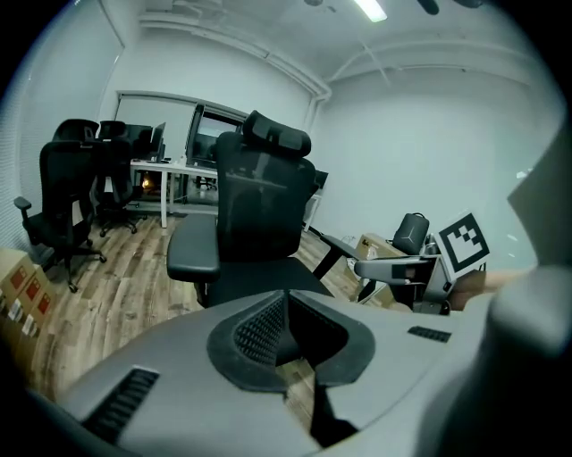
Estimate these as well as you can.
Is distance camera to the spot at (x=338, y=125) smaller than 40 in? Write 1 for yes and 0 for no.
0
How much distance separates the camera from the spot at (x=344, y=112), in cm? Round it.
187 cm
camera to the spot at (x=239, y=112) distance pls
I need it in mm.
1726 mm
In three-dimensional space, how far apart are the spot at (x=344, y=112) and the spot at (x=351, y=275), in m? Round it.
2.66 m
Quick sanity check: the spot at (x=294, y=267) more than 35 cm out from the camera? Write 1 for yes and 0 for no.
1
